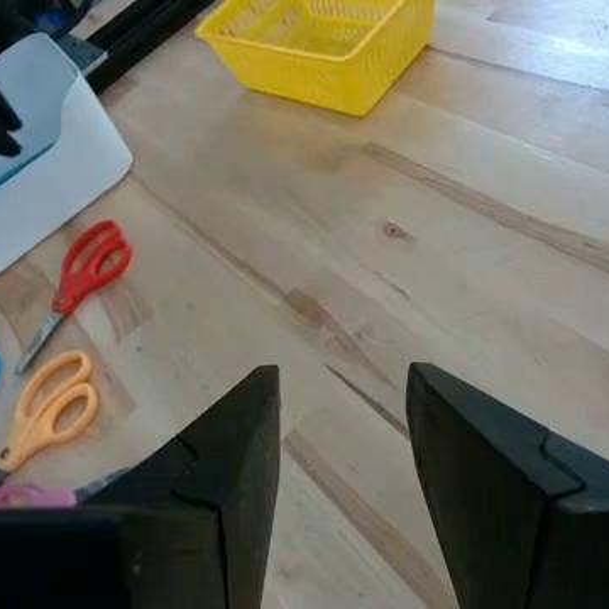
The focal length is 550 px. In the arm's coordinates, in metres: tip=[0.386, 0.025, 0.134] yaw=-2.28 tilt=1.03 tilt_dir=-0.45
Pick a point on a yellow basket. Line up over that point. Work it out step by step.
Yellow basket: at (332, 60)
Where the gripper would land: (472, 541)
Gap right in the image ≈ -0.030 m
Gap up in the image ≈ 0.268 m
Image right, in the arm's axes = (cos(yaw), sin(yaw)) = (cos(-2.28), sin(-2.28)) = (-0.651, -0.759)
Image up, in the arm's axes = (-sin(yaw), cos(yaw)) = (0.759, -0.651)
Move = gap right × image right + gap up × image up = -0.030 × (-0.651, -0.759) + 0.268 × (0.759, -0.651) = (0.223, -0.152) m
Target = tip + move = (0.386, 0.025) + (0.223, -0.152) = (0.609, -0.127) m
Length of the move = √(0.223² + (-0.152)²) = 0.270 m
Lined up already (within 0.02 m)? 0.270 ≥ 0.02, so no
